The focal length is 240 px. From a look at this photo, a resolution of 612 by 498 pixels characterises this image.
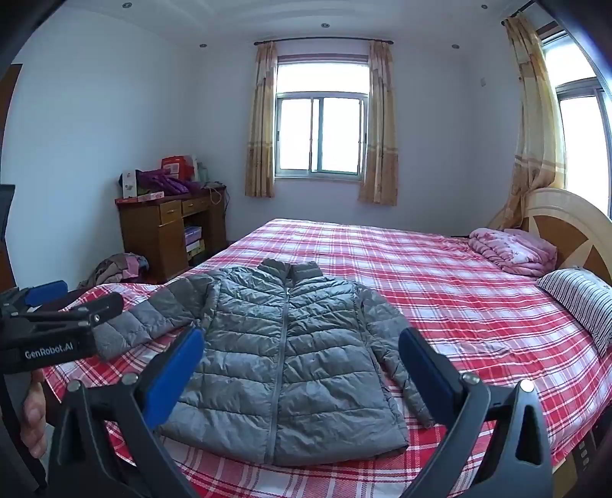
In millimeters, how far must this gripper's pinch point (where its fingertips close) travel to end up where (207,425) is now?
282

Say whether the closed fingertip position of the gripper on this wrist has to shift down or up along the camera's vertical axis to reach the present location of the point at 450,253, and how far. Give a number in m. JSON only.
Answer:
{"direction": "up", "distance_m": 0.081}

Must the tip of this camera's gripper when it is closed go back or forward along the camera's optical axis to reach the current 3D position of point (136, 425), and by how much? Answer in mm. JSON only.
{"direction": "back", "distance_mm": 84}

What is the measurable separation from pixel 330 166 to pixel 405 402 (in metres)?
2.415

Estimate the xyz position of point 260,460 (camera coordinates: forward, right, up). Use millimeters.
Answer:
(230, -52, -268)

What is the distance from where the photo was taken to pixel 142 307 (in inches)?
20.16

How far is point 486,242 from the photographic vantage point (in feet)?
3.577

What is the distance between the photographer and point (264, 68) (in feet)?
6.363

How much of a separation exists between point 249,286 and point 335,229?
0.981 meters

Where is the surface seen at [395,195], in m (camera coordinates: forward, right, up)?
(2.155, 0.967, 0.655)

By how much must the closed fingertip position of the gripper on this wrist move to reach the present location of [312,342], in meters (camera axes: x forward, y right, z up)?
(0.314, 0.025, -0.122)

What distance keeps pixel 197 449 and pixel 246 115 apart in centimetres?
282.0

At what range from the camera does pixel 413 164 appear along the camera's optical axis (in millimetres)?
2053

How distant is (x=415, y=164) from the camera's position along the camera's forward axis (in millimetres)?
2046

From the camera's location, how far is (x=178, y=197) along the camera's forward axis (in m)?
1.771

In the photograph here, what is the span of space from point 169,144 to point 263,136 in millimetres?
1090

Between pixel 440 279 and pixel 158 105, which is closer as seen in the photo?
pixel 440 279

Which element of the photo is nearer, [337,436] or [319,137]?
[337,436]

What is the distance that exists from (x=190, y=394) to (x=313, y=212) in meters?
2.301

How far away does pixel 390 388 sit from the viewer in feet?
1.143

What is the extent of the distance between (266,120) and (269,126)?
0.080 metres

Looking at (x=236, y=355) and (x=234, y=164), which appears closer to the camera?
(x=236, y=355)

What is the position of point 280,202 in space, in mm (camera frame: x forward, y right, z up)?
(2506, -198, 645)

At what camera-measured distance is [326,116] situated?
218.3 cm

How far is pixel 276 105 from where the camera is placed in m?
2.193

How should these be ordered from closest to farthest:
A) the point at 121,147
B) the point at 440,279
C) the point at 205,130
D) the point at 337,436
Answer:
the point at 337,436 < the point at 440,279 < the point at 121,147 < the point at 205,130

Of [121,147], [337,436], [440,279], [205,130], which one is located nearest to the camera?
[337,436]
